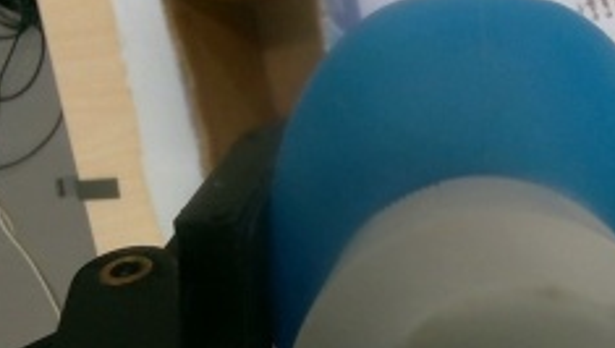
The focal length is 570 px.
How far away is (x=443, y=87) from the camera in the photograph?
74 mm

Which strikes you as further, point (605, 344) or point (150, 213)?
point (150, 213)

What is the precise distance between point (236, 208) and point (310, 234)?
0.035ft

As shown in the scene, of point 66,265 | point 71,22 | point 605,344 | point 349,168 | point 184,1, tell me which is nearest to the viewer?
point 605,344

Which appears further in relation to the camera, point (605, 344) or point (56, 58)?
point (56, 58)

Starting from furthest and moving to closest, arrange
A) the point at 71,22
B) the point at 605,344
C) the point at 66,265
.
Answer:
the point at 66,265 → the point at 71,22 → the point at 605,344

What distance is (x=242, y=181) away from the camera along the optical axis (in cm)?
8.9

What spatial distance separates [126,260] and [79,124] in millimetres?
574

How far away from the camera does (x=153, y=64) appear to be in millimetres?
563

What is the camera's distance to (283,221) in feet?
0.277

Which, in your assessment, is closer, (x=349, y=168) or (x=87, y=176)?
(x=349, y=168)

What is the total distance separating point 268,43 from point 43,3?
24.8 centimetres

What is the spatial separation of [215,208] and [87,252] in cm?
145.6

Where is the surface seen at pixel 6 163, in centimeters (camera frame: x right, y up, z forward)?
(-69.1, 3.0, 144.5)

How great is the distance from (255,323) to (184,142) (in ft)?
1.652

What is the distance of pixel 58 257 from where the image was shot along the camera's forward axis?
146.4cm

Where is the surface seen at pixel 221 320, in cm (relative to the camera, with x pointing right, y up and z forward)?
(-1.1, -2.0, 8.1)

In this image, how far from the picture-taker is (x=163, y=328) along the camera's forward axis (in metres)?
0.065

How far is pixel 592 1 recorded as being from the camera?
0.443m

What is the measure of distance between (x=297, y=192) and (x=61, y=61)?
0.583m

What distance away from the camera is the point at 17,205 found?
4.796 ft

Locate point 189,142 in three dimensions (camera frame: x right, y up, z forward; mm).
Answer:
(-110, 31, 570)

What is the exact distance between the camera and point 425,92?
7.5 cm
